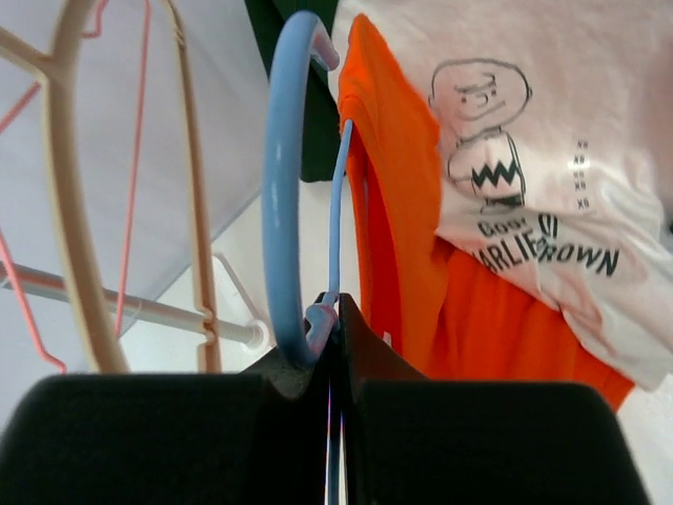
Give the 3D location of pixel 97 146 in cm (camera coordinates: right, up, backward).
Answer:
(-32.5, 14.4, -55.5)

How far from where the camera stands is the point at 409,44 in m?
0.348

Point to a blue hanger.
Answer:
[282, 210]

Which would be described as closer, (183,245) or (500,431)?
(500,431)

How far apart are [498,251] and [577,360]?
5.04 inches

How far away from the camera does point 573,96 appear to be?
31.9 cm

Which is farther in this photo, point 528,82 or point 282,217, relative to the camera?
point 528,82

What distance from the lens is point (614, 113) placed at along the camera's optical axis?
12.43 inches

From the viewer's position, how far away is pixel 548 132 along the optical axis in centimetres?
34.4

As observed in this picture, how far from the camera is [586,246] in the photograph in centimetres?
37.7

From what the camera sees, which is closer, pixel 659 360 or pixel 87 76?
pixel 659 360

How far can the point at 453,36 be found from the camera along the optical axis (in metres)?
0.328

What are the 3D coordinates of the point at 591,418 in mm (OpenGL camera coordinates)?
(20, -13, -31)

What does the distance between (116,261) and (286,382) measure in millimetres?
730

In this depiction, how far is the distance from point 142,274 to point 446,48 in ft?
2.139

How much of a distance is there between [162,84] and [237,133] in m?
0.140

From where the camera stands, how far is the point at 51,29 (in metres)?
0.440

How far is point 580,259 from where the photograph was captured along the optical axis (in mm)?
375
